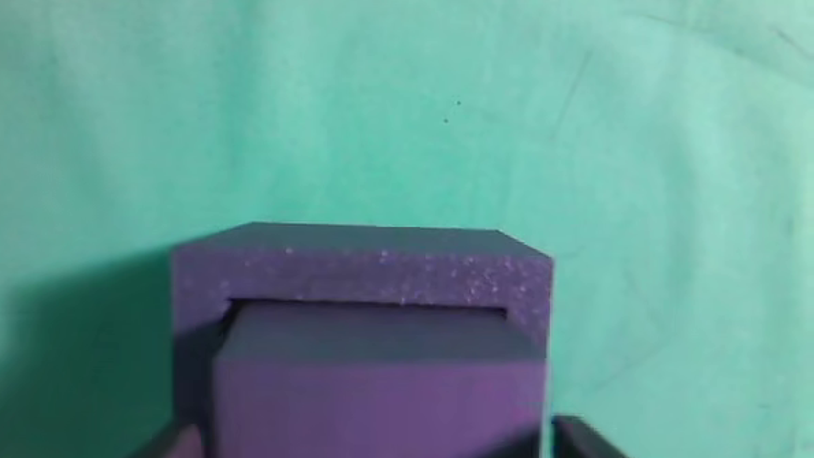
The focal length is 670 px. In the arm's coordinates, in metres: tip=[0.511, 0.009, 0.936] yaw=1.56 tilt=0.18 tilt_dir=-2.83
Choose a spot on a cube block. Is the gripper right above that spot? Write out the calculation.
Cube block: pixel (376, 417)
Where the gripper would land: (372, 408)
Offset right in the picture: about 0.002 m
Offset up in the picture: about 0.006 m
Picture right, in the arm's axes = (cos(yaw), sin(yaw)) = (cos(1.56), sin(1.56)) = (0.011, 1.000)
Picture up, in the arm's axes = (-sin(yaw), cos(yaw)) = (-1.000, 0.011)
Move = offset right * picture right + offset up * picture up = 0.002 * (0.011, 1.000) + 0.006 * (-1.000, 0.011) = (-0.006, 0.002) m
Target = tip + move = (0.511, 0.009) + (-0.006, 0.002) = (0.505, 0.011) m
Distance to move = sqrt((-0.006)^2 + 0.002^2) = 0.006 m
Lined up (within 0.02 m)? 0.006 < 0.02, so yes
